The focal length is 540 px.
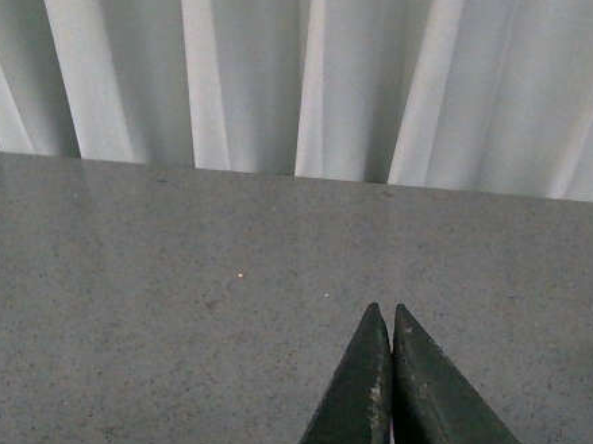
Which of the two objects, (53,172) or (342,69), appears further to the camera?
(53,172)

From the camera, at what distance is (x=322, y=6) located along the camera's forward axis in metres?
0.542

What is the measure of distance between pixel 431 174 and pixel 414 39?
172mm

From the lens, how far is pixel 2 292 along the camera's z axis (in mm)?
517

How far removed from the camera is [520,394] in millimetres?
401

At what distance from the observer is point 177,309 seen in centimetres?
49.1

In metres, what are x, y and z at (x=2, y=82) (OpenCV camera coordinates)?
(-0.360, -0.171, 0.675)

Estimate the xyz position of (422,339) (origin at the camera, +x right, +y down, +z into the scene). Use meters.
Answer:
(0.020, 0.019, 0.087)

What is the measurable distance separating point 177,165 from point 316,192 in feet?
0.651

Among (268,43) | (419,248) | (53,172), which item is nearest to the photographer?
(419,248)

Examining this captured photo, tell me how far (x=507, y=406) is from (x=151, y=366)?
275 mm

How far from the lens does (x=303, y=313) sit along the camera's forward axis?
48.2 centimetres

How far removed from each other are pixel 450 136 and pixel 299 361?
335 millimetres

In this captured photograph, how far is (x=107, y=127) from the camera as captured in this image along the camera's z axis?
0.698 m

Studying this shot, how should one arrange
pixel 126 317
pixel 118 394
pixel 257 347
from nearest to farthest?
1. pixel 118 394
2. pixel 257 347
3. pixel 126 317

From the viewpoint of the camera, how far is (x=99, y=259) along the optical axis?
1.830ft

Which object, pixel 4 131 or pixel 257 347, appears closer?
pixel 257 347

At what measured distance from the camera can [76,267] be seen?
54.5cm

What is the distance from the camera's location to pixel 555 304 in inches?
19.16

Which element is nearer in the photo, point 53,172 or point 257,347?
point 257,347

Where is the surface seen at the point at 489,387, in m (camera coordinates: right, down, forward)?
(0.149, 0.128, 0.408)

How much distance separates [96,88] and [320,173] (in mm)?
292

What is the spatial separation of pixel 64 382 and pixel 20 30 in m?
0.454
